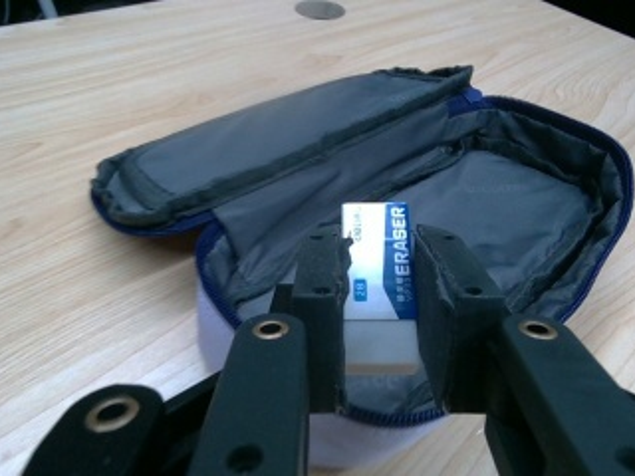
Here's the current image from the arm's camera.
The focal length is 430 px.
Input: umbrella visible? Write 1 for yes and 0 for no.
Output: 0
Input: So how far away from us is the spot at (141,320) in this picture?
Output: In camera coordinates, the spot at (141,320) has a depth of 189 mm.
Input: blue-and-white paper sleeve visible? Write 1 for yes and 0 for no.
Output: 1
